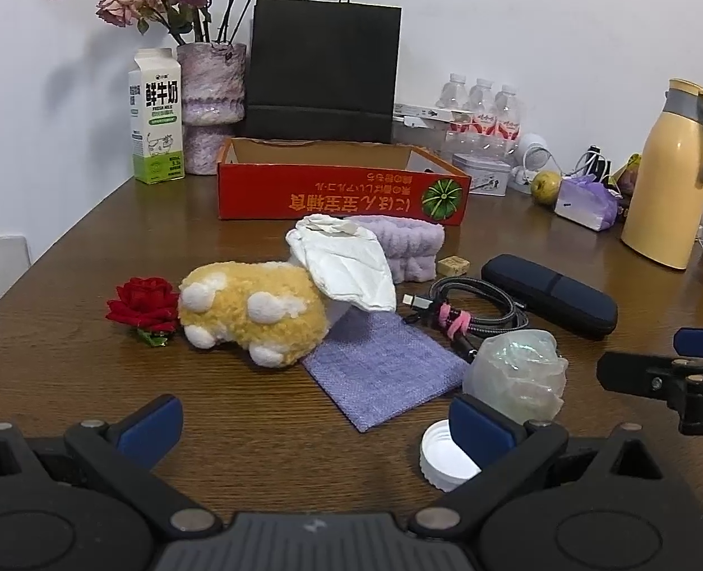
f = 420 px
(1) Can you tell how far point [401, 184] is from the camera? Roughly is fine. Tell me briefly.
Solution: About 51 centimeters from the camera.
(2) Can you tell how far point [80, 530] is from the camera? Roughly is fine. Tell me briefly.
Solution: About 5 centimeters from the camera.
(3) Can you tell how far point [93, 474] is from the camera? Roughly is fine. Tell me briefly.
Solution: About 7 centimeters from the camera.
